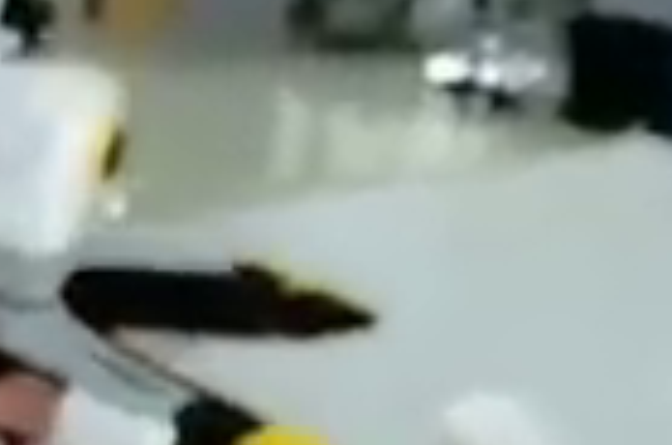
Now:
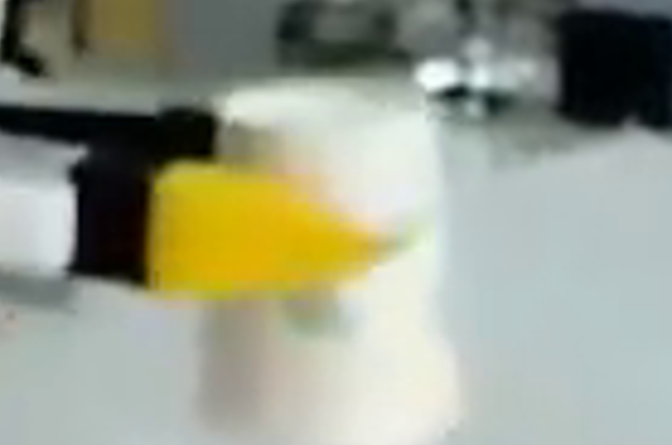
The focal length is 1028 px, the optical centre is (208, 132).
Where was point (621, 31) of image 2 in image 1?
[635, 40]
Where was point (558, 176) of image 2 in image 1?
[563, 177]
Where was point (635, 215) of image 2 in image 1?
[637, 219]
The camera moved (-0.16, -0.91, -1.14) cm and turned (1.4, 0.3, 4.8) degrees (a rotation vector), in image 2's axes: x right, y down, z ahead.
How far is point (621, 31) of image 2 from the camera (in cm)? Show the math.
In image 1: (635, 40)
Lens distortion: too large to triangulate
Depth by eye ≈ 415.4 cm
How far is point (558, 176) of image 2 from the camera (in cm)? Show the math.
In image 1: (563, 177)
Lens distortion: too large to triangulate
Depth by eye ≈ 106.5 cm
